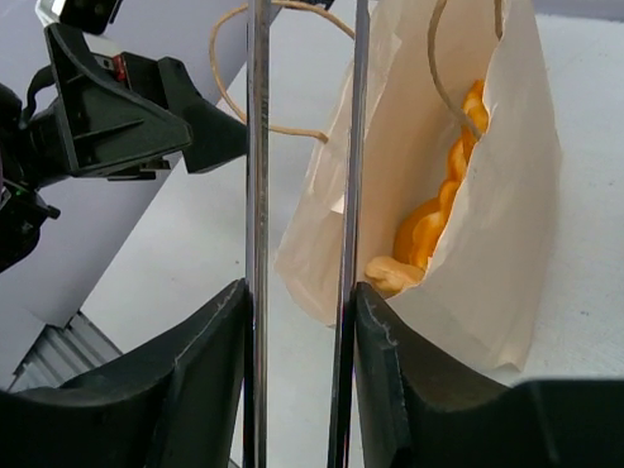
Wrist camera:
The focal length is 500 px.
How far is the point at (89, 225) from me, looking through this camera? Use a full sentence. The point at (89, 225) appears at a camera distance of 857 mm.
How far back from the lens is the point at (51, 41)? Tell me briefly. The camera depth at the point at (51, 41) is 324 mm.
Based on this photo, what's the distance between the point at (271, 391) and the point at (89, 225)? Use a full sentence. The distance separating the point at (271, 391) and the point at (89, 225) is roughly 462 mm.
